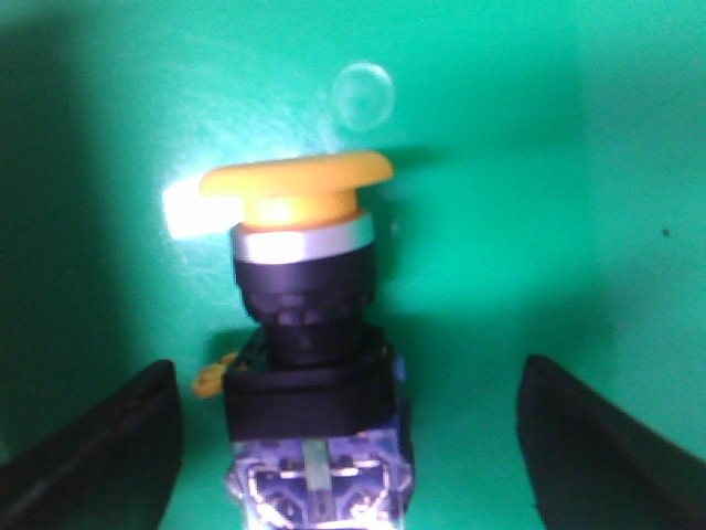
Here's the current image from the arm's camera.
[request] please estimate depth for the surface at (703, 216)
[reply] 5.1 inches, roughly.
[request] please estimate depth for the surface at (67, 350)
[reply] 5.5 inches, roughly.
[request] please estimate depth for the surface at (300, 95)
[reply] 5.0 inches, roughly.
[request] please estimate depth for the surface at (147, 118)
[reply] 5.1 inches, roughly.
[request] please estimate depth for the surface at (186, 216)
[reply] 5.2 inches, roughly.
